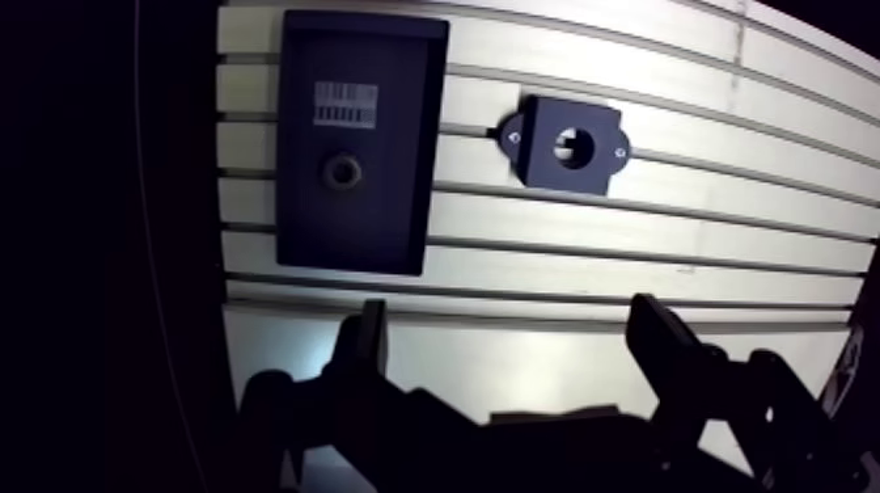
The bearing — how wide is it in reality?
Roughly 1.3 in

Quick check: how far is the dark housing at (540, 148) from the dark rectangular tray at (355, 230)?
Roughly 6.7 in

